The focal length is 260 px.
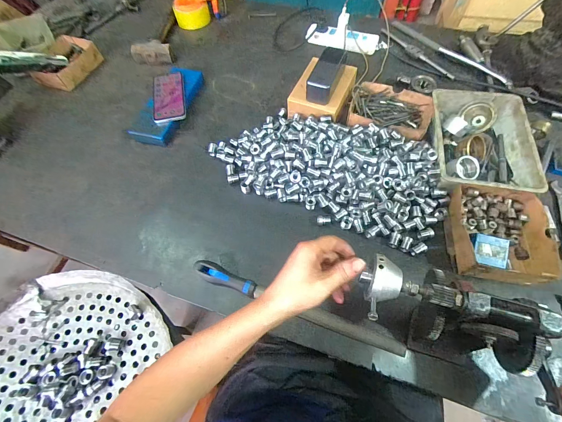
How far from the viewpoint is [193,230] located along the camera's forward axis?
1.668 feet

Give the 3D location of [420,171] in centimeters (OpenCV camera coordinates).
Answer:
(27.9, -7.9, 52.2)

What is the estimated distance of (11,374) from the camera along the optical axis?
44.1cm

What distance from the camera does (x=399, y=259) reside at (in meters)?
0.47

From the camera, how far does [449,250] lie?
477 mm

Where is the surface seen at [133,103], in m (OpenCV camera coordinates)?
(-0.387, -0.281, 0.684)

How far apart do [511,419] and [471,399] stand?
0.05 meters

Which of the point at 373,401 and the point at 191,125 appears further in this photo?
the point at 191,125

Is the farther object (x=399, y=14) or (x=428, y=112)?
(x=399, y=14)

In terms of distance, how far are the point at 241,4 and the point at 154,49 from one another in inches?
14.62

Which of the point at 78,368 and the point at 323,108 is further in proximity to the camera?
the point at 323,108

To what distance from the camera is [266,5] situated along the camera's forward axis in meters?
0.91

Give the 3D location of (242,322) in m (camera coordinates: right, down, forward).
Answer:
(-0.042, 0.122, 0.285)

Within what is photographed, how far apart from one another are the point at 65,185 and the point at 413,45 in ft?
3.17

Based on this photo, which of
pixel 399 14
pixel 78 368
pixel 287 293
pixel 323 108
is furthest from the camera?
pixel 399 14

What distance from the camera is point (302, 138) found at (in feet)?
1.77

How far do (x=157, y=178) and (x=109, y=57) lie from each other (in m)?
0.54

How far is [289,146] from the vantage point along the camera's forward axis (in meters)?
0.54

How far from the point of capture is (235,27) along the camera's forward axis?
84.5 cm

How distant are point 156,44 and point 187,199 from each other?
0.54 meters

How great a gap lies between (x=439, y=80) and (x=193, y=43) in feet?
2.40

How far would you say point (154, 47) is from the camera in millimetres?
760

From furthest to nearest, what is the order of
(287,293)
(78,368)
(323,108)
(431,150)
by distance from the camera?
(323,108)
(431,150)
(78,368)
(287,293)
